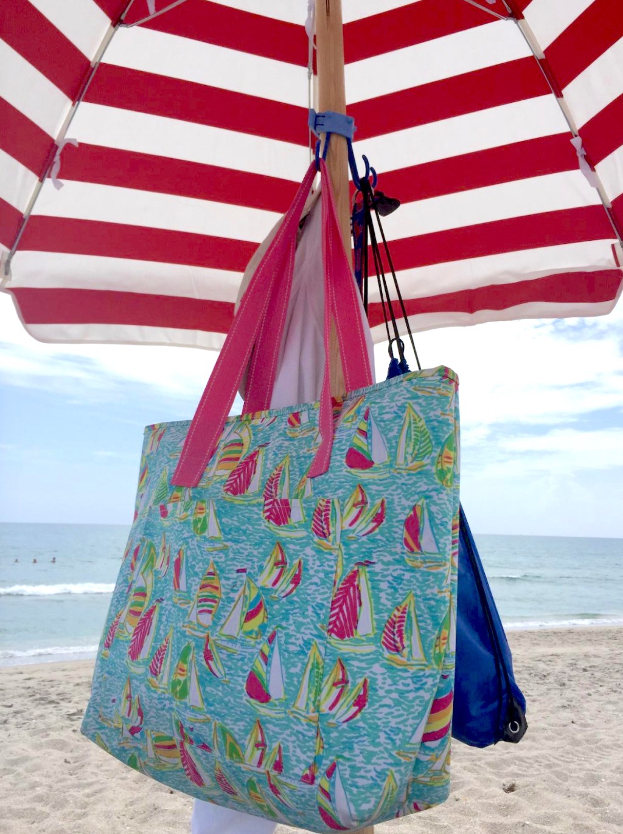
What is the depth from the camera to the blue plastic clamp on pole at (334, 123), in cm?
124.8
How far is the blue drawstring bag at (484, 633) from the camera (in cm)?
96.5
